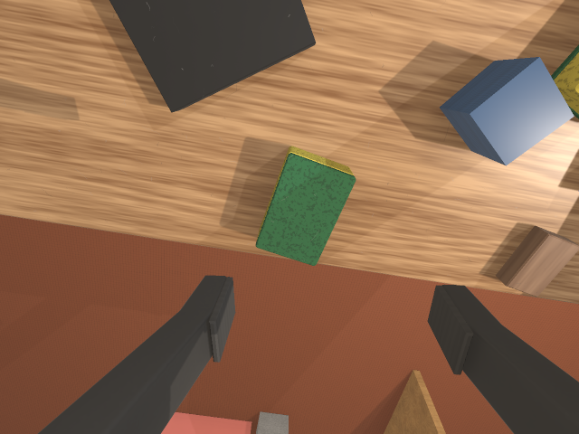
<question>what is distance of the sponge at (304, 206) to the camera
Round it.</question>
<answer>roughly 0.25 meters</answer>
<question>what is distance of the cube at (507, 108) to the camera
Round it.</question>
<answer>roughly 0.21 meters</answer>
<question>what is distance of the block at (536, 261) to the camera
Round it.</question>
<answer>roughly 0.29 meters</answer>
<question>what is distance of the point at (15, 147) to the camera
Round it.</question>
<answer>roughly 0.27 meters</answer>
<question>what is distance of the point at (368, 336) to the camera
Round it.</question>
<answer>roughly 1.53 meters</answer>
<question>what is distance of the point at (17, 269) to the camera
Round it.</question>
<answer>roughly 1.41 meters</answer>
